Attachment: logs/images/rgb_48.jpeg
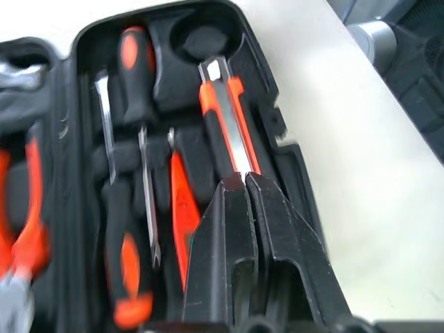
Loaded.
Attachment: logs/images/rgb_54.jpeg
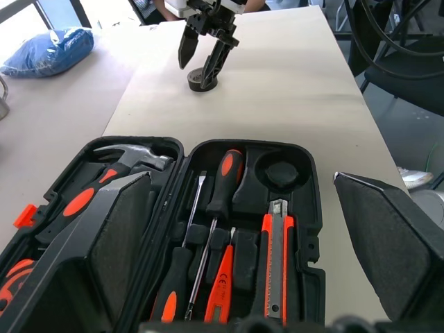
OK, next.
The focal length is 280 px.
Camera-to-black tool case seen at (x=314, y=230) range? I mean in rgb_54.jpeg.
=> About 23.7cm.
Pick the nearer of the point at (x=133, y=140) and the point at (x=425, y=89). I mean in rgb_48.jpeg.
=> The point at (x=133, y=140).
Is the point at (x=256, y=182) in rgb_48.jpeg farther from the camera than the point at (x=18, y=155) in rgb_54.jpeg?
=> No.
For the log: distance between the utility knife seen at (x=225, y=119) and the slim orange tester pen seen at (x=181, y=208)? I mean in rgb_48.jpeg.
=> About 6.3cm.
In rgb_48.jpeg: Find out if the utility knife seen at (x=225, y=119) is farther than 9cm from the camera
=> Yes.
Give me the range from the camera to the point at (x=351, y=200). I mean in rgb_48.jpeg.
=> About 18.8cm.
